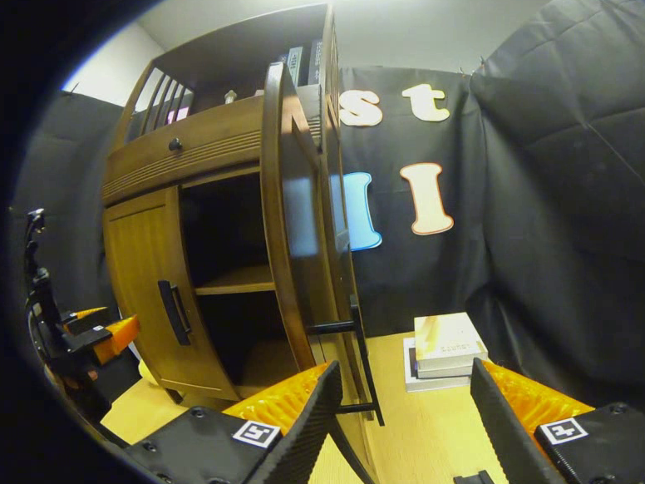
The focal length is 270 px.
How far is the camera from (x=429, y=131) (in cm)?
99.5

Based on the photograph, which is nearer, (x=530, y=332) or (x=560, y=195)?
(x=560, y=195)

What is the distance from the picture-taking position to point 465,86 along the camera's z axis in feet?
3.18

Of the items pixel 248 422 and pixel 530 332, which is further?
pixel 530 332

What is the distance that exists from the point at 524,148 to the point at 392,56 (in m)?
0.97

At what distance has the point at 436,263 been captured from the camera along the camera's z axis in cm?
101.8

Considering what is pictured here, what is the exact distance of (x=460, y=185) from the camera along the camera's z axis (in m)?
0.99

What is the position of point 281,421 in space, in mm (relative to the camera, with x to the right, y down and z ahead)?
(-23, 78, 84)

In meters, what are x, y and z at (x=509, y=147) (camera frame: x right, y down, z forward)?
(0.623, -0.399, 0.712)

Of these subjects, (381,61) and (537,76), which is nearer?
(537,76)

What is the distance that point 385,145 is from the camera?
40.18 inches

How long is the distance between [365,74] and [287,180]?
1.29 meters

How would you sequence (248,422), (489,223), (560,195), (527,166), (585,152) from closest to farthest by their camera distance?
1. (248,422)
2. (585,152)
3. (560,195)
4. (527,166)
5. (489,223)

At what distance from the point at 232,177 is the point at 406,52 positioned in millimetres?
1330

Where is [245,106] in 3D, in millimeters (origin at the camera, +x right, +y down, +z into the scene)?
(-168, -284, 437)

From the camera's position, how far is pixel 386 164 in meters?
1.02

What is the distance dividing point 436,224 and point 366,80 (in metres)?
0.86

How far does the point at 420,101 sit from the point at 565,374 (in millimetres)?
1375

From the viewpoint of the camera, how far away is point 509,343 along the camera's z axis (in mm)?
797

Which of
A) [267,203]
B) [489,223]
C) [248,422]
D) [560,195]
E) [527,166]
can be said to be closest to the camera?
[248,422]

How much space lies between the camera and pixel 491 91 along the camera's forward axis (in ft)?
2.42

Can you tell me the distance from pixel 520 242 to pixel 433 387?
2.014 feet

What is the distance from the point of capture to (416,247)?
102.2 centimetres
